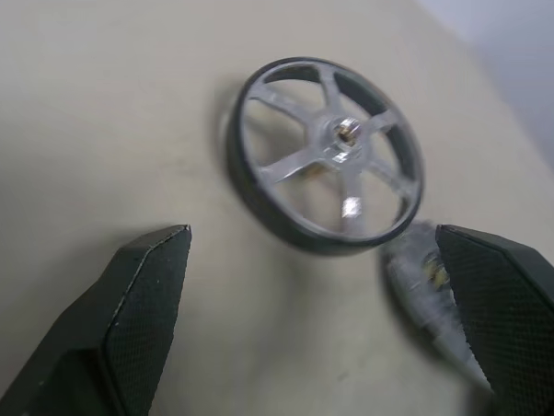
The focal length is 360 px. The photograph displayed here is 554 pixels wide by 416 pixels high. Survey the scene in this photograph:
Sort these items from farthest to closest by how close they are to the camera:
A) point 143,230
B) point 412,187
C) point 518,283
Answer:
point 412,187 > point 143,230 > point 518,283

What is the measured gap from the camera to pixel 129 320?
0.207 ft

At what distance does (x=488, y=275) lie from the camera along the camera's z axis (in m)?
0.077

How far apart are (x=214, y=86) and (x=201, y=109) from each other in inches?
0.53

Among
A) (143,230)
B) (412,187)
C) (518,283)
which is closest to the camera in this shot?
(518,283)

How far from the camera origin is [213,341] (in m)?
0.092

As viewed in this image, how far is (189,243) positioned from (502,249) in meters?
0.070

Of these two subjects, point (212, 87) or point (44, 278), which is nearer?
point (44, 278)

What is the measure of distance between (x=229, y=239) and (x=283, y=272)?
0.069 feet

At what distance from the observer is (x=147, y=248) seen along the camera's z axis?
0.074 meters

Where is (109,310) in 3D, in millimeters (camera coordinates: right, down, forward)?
(-28, 17, 60)

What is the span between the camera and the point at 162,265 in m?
0.078

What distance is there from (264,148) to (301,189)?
20mm

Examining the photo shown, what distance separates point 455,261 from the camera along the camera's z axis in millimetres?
91

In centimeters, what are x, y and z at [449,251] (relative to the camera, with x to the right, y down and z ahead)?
(4.5, 1.1, 9.4)

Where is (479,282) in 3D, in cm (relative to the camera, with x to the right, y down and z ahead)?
(4.4, 1.6, 7.9)

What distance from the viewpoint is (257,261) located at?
11.3 centimetres

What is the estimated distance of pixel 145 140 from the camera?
0.110 m

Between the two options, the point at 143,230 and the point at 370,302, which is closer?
the point at 143,230

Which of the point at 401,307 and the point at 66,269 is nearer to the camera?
the point at 66,269

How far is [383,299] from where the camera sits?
0.140 meters

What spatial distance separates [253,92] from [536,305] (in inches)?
3.72

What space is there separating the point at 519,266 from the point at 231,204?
3.07 inches
